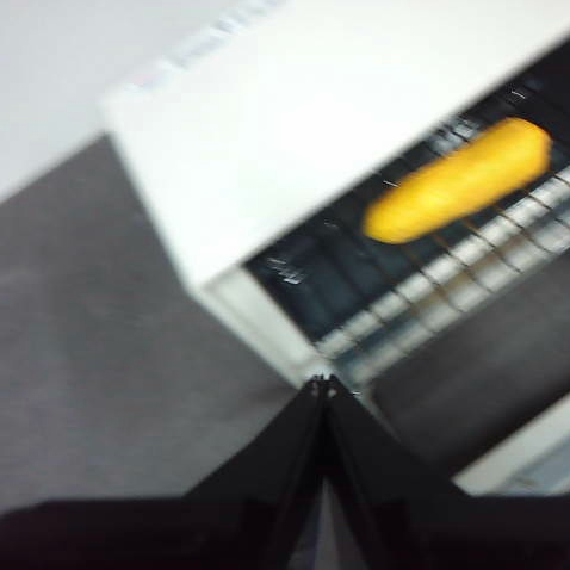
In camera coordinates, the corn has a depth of 32.5 centimetres.
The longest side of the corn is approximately 13.2 centimetres.
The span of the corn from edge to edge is 3.9 centimetres.
